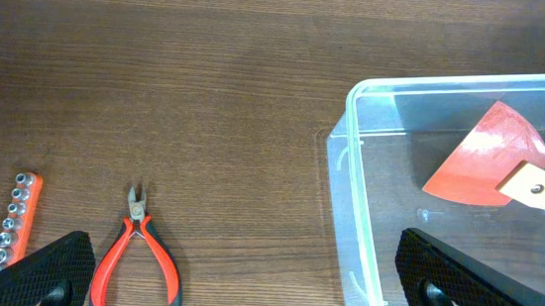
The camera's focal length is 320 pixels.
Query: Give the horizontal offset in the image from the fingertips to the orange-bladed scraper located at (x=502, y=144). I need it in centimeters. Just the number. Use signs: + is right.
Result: 21.9
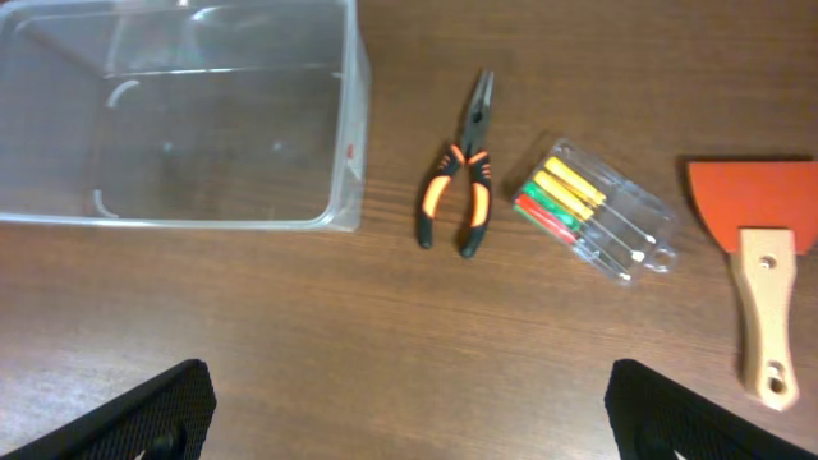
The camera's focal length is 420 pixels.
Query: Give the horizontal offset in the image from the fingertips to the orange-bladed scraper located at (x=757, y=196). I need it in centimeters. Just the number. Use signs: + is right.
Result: 26.9
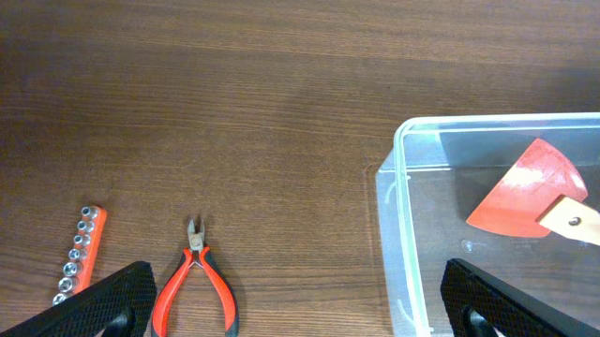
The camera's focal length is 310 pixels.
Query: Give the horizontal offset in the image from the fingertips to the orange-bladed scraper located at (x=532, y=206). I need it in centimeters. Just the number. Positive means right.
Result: 21.7
